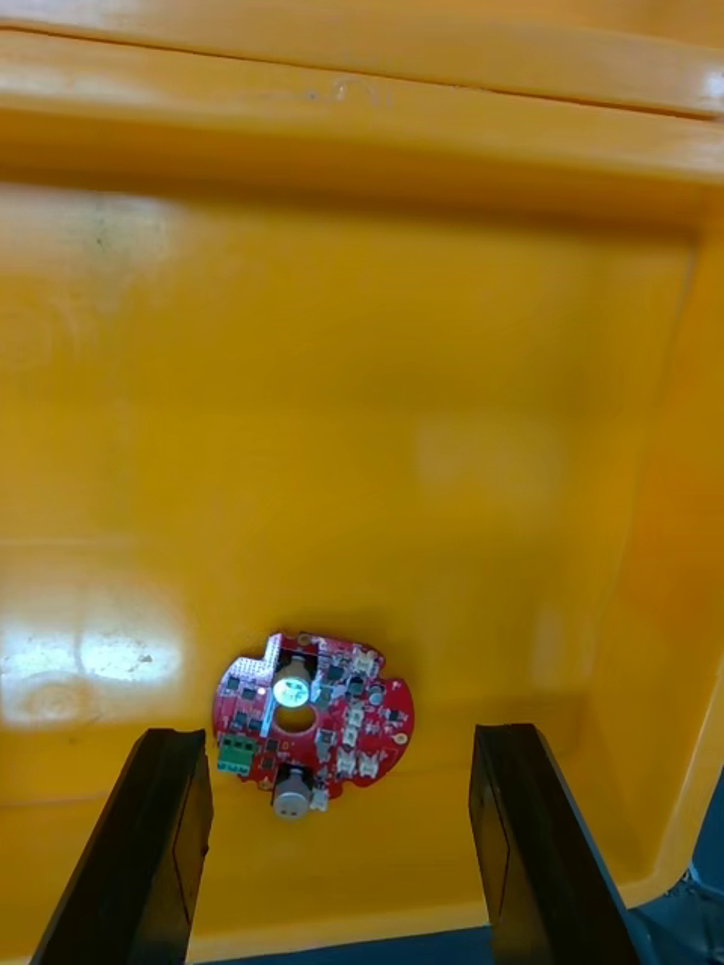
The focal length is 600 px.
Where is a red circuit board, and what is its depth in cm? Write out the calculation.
Location: (361, 726)
Opposite edges: (221, 683), (405, 750)
Apparent size = sqrt((405 - 221)^2 + (750 - 683)^2) = 196 px
Real size: about 9.1 cm
Distance = focal length * real size / apparent size = 600 * 9.1 / 196 = 27.9 cm
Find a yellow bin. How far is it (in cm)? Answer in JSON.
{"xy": [459, 347], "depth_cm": 22.9}
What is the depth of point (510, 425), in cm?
24.3
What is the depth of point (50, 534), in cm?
22.8
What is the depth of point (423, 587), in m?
0.264
